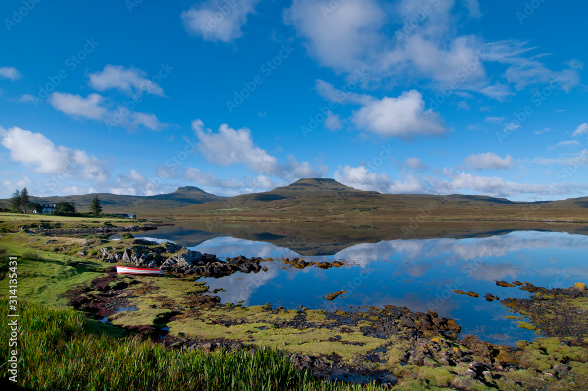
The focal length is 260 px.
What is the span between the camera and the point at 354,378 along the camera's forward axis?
1077 centimetres

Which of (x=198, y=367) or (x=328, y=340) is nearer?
(x=198, y=367)

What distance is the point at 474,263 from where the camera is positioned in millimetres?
34562

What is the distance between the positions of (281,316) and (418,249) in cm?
3565

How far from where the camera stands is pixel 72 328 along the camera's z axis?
967cm

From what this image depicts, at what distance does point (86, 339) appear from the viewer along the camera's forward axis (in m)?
8.57

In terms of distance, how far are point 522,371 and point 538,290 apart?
55.3 feet

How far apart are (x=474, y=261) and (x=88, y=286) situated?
45.0 metres

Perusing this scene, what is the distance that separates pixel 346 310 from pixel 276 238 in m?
48.1

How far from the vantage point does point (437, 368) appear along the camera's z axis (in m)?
11.0

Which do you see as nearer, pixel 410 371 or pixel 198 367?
pixel 198 367

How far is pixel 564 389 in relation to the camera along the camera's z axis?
9906 millimetres

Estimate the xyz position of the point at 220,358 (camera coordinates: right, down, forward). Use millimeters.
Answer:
(-2316, 5103, 8031)

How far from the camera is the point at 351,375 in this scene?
1103cm

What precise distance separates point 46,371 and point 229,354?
4630mm

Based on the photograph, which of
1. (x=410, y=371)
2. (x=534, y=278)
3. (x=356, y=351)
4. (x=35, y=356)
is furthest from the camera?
(x=534, y=278)

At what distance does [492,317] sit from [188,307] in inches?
880

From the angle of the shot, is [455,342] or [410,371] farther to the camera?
[455,342]

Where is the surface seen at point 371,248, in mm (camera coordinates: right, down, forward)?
(14495, 9976, 47969)

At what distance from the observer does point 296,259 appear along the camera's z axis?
3684 centimetres

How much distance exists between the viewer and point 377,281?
27.4 meters

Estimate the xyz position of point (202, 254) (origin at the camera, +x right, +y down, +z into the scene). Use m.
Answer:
(-13.42, 8.59, 37.56)

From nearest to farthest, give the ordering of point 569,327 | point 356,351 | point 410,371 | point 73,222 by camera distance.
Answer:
point 410,371
point 356,351
point 569,327
point 73,222
